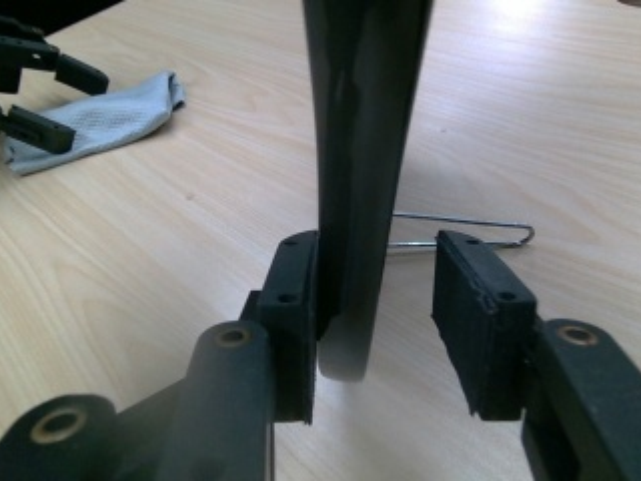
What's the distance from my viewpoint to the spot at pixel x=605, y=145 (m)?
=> The spot at pixel x=605, y=145 sits about 0.234m away.
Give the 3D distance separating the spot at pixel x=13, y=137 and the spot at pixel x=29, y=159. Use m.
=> I'd say 0.018m.
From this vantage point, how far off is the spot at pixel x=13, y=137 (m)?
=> 0.311m.
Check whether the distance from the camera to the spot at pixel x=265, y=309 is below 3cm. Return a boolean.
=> False
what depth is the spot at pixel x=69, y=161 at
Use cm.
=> Its depth is about 32.7cm.
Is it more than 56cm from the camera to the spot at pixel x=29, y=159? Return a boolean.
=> False
